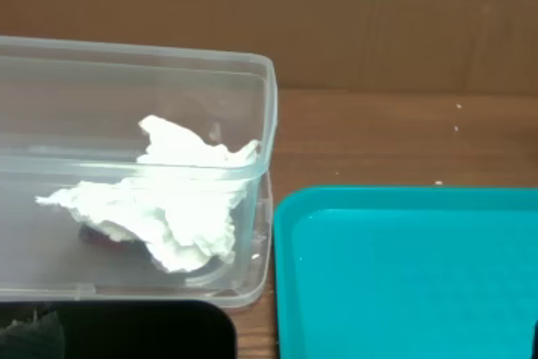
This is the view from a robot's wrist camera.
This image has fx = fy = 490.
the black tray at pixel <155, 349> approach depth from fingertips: 0.12 metres
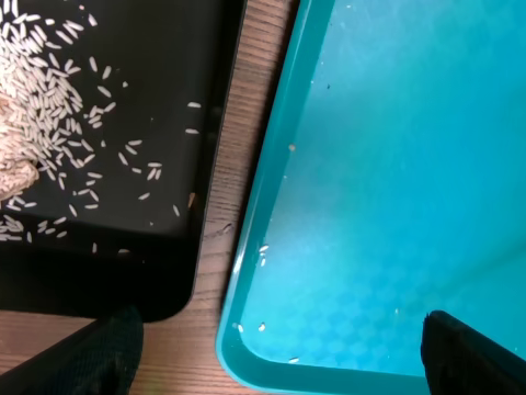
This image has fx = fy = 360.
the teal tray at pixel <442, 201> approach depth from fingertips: 0.12 metres
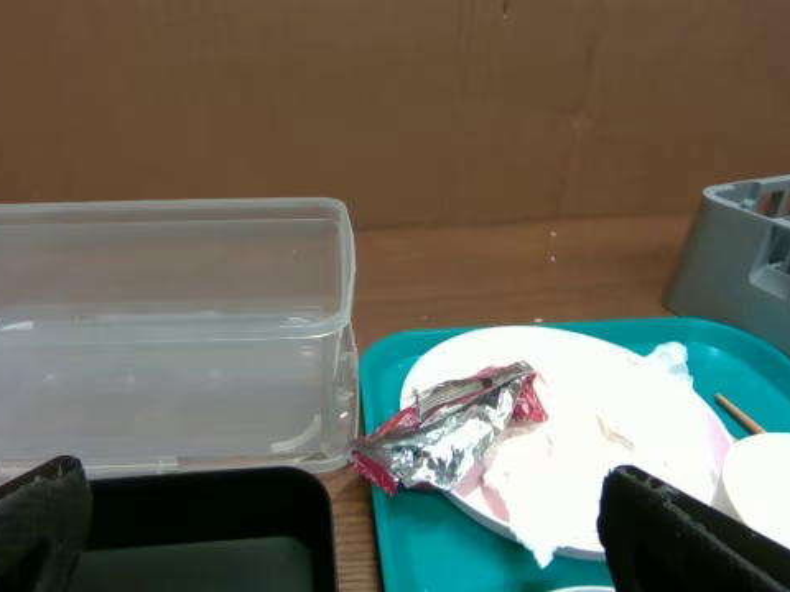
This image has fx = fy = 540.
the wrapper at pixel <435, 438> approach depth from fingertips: 0.14 metres
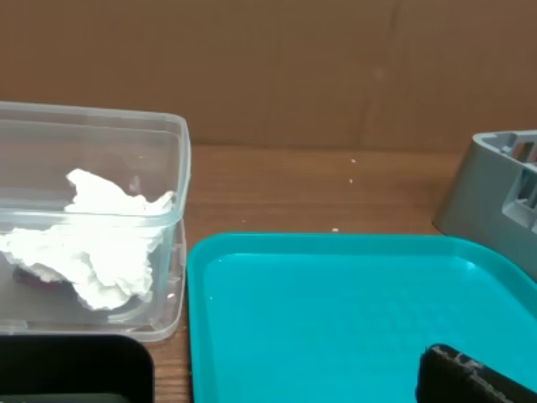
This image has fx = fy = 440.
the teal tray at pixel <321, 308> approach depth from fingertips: 0.21 metres
